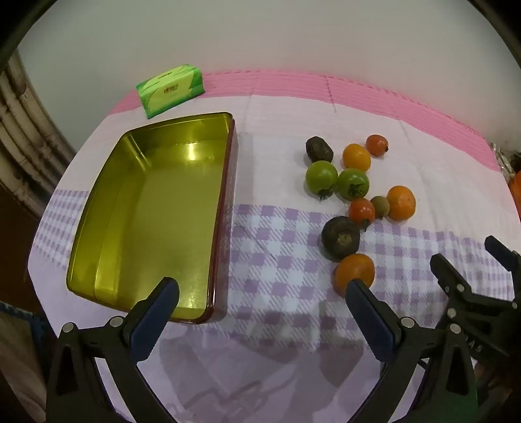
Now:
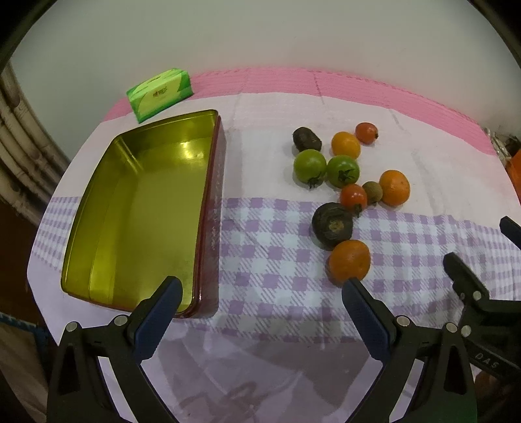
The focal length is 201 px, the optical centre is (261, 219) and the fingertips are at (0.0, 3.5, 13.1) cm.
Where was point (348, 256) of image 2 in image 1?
[354, 270]
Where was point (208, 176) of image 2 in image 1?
[223, 182]
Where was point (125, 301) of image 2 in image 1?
[130, 303]
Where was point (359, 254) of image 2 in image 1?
[365, 268]
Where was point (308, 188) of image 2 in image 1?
[319, 199]
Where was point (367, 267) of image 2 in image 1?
[370, 280]
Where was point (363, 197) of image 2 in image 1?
[371, 212]
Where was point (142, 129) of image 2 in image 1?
[153, 127]
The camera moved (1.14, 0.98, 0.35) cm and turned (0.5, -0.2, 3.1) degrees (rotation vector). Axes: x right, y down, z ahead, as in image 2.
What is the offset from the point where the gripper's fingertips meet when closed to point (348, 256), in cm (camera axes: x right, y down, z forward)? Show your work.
Match in image 1: (354, 270)
Lens distortion: too large to triangulate
Depth ≈ 14.2 cm
Right of the camera ≈ 6.7 cm
Down from the camera ≈ 2.9 cm
From the fingertips = (right, down, depth) − fingertips = (6.7, 2.9, 14.2) − (0.0, 3.5, 13.1) = (6.7, -0.6, 1.1) cm
Between the fingers? no
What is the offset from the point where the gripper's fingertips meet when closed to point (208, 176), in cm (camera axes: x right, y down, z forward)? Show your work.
Match in image 1: (223, 182)
Lens distortion: small
Without the rotation = (223, 182) rotated by (-0.5, 0.2, -3.1) degrees = (222, 186)
Parallax in x = 222 − 208 = 14 px
Pixels from centre = 222 − 261 = -39 px
Depth = (focal length × move right − pixels from centre × move ahead) ÷ parallax = (201 × 1.14 − (-39) × 0.35) ÷ 14 = (229.14 − (-13.65)) ÷ 14 = 242.79 ÷ 14 = 17.3 cm
Right of the camera ≈ -4.7 cm
Down from the camera ≈ -3.9 cm
From the fingertips = (right, down, depth) − fingertips = (-4.7, -3.9, 17.3) − (0.0, 3.5, 13.1) = (-4.7, -7.4, 4.2) cm
Between the fingers? no
